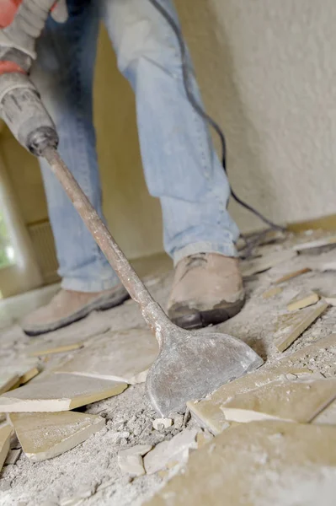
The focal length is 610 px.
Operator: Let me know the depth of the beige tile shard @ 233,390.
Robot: Somewhere near 0.76 metres.
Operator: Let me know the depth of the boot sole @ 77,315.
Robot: Somewhere near 1.32 metres.
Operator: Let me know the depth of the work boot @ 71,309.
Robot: Somewhere near 1.33 metres.
